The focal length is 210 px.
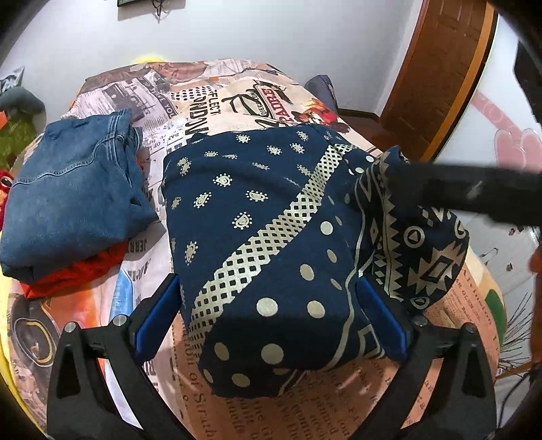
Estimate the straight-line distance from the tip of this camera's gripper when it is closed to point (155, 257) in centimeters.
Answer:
11.8

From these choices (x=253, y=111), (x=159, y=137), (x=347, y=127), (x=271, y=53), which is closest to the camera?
(x=159, y=137)

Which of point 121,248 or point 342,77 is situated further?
point 342,77

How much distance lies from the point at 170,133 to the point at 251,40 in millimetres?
1187

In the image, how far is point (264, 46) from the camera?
102.9 cm

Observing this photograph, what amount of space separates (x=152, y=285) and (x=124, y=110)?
0.28 metres

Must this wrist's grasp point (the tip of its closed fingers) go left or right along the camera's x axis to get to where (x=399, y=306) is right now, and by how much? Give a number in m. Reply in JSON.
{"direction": "right", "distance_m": 0.055}

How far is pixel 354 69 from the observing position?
1332 millimetres

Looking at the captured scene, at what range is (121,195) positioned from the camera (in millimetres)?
161

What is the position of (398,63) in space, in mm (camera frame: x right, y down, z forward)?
(1200, -1469, 1267)

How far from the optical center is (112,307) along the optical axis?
15.2 cm

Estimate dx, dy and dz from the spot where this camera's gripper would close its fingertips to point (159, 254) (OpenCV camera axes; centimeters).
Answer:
(-10.7, 0.0, 4.4)

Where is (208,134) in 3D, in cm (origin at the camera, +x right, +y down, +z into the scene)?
(-10.2, -13.4, 30.3)

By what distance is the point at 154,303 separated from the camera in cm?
7.5

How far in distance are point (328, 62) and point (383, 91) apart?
78.5cm

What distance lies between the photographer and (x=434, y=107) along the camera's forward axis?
3.701 feet

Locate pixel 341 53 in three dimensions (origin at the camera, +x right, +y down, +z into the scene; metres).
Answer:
(0.551, -1.301, 1.183)

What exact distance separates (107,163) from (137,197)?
0.238 ft

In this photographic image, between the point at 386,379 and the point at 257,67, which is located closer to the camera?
the point at 386,379

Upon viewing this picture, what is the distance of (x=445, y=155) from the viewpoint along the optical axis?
0.80 metres

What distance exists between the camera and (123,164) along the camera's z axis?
19.3 centimetres

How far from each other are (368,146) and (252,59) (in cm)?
116.4

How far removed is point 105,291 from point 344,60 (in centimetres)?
189.7

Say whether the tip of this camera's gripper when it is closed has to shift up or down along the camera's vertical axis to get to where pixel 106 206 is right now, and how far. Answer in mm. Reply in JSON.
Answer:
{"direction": "up", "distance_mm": 46}

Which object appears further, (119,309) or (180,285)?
(119,309)

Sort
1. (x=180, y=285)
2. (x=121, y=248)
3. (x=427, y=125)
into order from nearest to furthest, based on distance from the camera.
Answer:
(x=180, y=285) < (x=121, y=248) < (x=427, y=125)

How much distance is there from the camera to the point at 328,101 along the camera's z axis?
1289 millimetres
